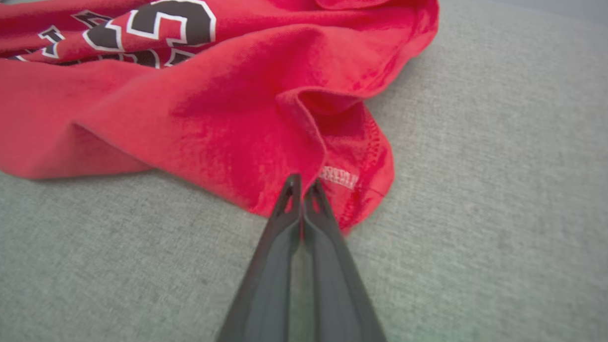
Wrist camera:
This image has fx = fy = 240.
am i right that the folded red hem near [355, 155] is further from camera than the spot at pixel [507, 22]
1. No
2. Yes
1.
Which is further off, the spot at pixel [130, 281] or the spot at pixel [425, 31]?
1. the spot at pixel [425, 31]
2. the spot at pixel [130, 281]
1.
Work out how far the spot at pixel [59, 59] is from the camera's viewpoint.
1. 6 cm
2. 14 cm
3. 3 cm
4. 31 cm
2.
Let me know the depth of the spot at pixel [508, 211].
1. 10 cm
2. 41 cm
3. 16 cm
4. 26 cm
1.
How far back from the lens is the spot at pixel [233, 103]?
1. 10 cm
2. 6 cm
1.
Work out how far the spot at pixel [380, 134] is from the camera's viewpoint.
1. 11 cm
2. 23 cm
1.
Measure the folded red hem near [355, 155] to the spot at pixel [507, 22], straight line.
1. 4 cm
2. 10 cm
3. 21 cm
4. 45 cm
3.
